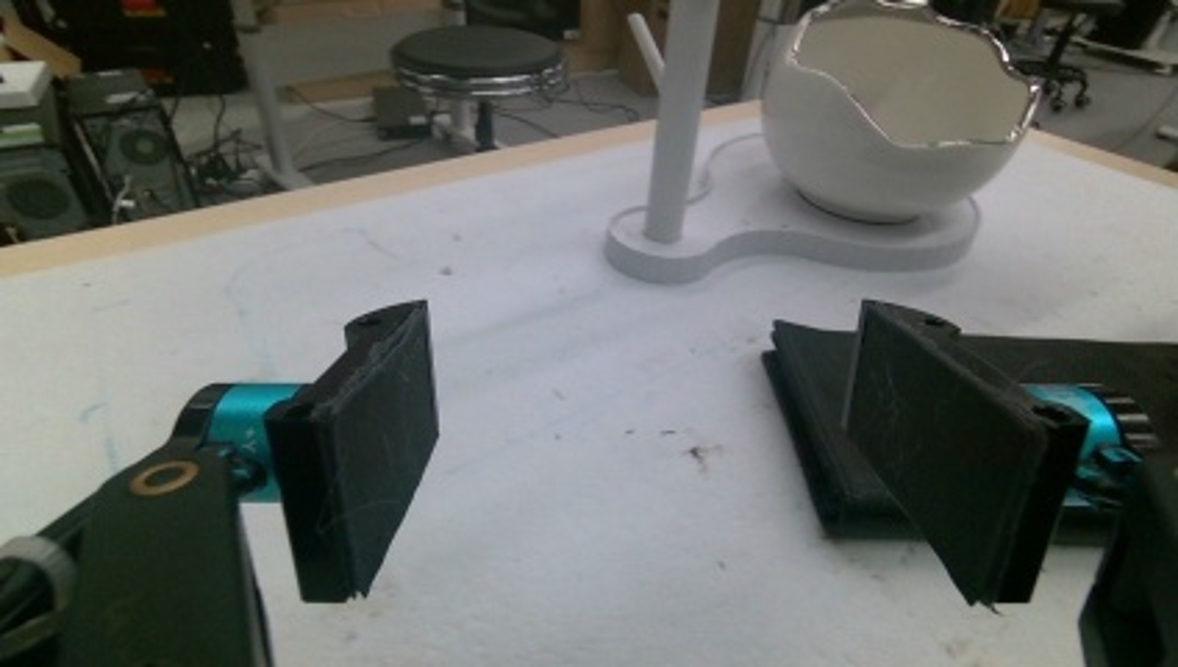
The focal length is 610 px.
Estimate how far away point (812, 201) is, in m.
0.35
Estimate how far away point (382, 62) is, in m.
1.72
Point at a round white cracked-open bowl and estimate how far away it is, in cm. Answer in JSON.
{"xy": [898, 106], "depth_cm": 36.5}
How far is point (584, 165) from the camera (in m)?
0.41
